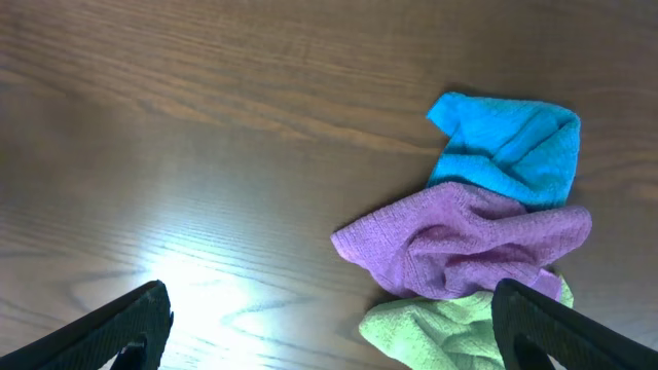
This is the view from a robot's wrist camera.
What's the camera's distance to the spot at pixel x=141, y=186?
It's 38.3 centimeters away.

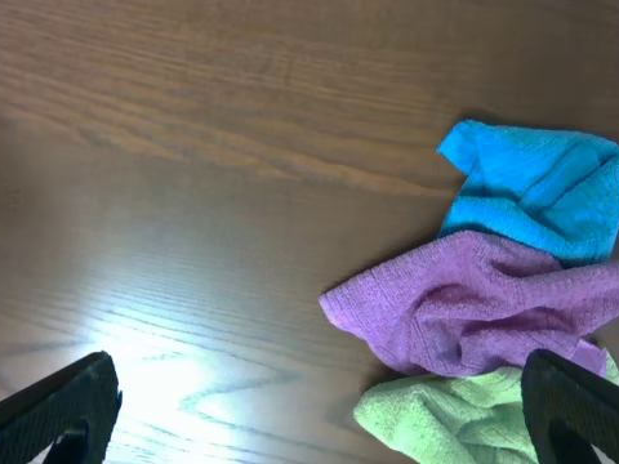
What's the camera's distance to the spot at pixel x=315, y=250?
It's 39.1 centimeters away.

